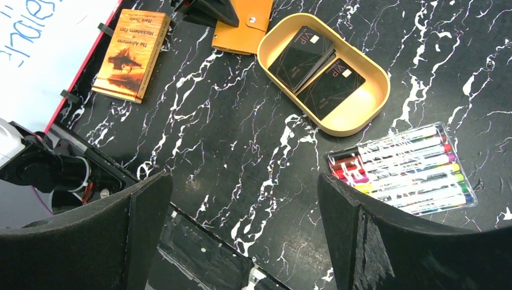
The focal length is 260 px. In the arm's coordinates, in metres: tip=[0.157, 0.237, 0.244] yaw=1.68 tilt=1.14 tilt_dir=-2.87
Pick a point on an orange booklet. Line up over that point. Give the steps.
Orange booklet: pixel (121, 81)
Where the gripper would land: (305, 197)
Gap right in the image ≈ -0.324 m
Gap up in the image ≈ 0.220 m
Image right, in the arm's axes = (cos(yaw), sin(yaw)) = (cos(1.68), sin(1.68)) = (-0.109, 0.994)
Image up, in the arm's axes = (-sin(yaw), cos(yaw)) = (-0.994, -0.109)
Move = gap right × image right + gap up × image up = -0.324 × (-0.109, 0.994) + 0.220 × (-0.994, -0.109) = (-0.183, -0.346) m
New position = tip + move = (0.157, 0.237) + (-0.183, -0.346) = (-0.026, -0.109) m
Length of the move = √((-0.183)² + (-0.346)²) = 0.391 m
Lined up before the move (within 0.02 m)? 0.391 ≥ 0.02, so no
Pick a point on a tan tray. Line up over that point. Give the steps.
Tan tray: pixel (360, 108)
Where the gripper would land: (305, 197)
Gap right in the image ≈ 0.081 m
Gap up in the image ≈ 0.117 m
Image right, in the arm's axes = (cos(yaw), sin(yaw)) = (cos(1.68), sin(1.68)) = (-0.109, 0.994)
Image up, in the arm's axes = (-sin(yaw), cos(yaw)) = (-0.994, -0.109)
Move = gap right × image right + gap up × image up = 0.081 × (-0.109, 0.994) + 0.117 × (-0.994, -0.109) = (-0.125, 0.068) m
New position = tip + move = (0.157, 0.237) + (-0.125, 0.068) = (0.032, 0.305) m
Length of the move = √((-0.125)² + 0.068²) = 0.142 m
Lined up before the move (within 0.02 m)? 0.142 ≥ 0.02, so no
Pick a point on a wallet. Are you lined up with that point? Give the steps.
Wallet: pixel (235, 39)
Where the gripper would land: (305, 197)
Gap right in the image ≈ -0.096 m
Gap up in the image ≈ 0.255 m
Image right, in the arm's axes = (cos(yaw), sin(yaw)) = (cos(1.68), sin(1.68)) = (-0.109, 0.994)
Image up, in the arm's axes = (-sin(yaw), cos(yaw)) = (-0.994, -0.109)
Move = gap right × image right + gap up × image up = -0.096 × (-0.109, 0.994) + 0.255 × (-0.994, -0.109) = (-0.243, -0.123) m
New position = tip + move = (0.157, 0.237) + (-0.243, -0.123) = (-0.086, 0.114) m
Length of the move = √((-0.243)² + (-0.123)²) = 0.272 m
Lined up (within 0.02 m)? 0.272 ≥ 0.02, so no
